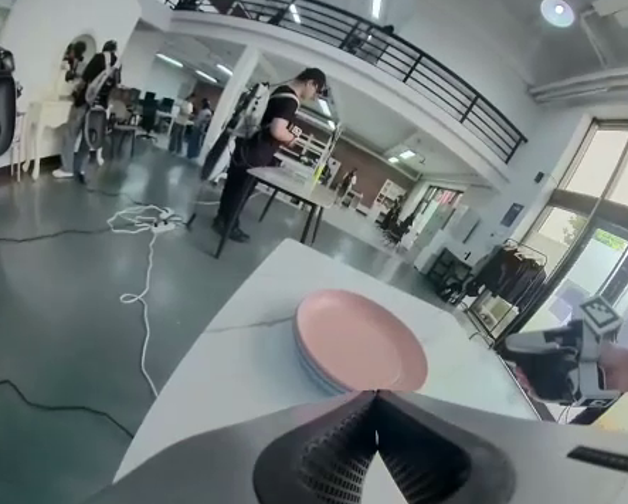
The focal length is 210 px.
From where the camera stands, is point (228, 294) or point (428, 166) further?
point (428, 166)

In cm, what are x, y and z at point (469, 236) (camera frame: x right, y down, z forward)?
(311.8, -42.2, 364.8)

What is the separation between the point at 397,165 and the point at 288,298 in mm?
6193

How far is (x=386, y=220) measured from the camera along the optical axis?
547.5cm

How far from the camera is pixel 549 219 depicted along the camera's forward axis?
7.279 feet

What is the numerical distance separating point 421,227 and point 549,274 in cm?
341.8

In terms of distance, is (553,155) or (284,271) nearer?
(284,271)

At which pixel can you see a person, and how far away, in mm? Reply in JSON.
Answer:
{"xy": [271, 139], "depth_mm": 1725}

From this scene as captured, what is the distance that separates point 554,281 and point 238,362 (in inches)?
139.88

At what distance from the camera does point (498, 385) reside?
5.026ft

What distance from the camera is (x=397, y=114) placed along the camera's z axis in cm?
339.1

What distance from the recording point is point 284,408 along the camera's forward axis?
9.03 inches

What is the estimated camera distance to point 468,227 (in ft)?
12.183

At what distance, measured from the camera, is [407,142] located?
4762mm

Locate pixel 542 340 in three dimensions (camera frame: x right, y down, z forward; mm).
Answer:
(303, 112, 169)

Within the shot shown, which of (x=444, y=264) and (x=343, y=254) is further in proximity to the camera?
(x=444, y=264)

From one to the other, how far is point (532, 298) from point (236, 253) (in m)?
3.636

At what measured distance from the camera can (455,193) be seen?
478.6cm
